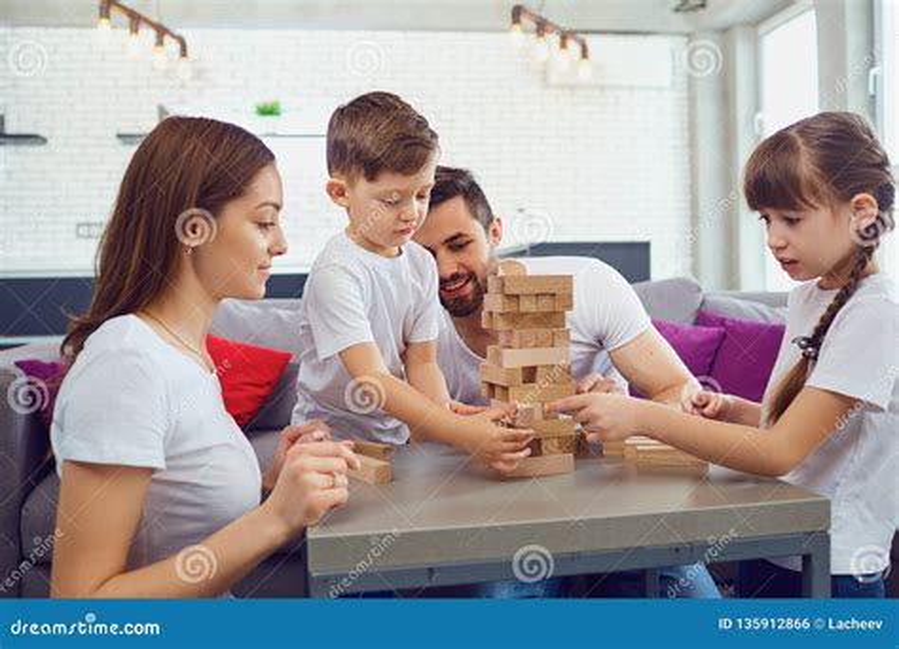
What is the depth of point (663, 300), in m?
2.738
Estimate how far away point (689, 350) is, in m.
2.500
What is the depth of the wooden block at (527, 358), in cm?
98.7
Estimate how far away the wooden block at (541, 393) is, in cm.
99.4
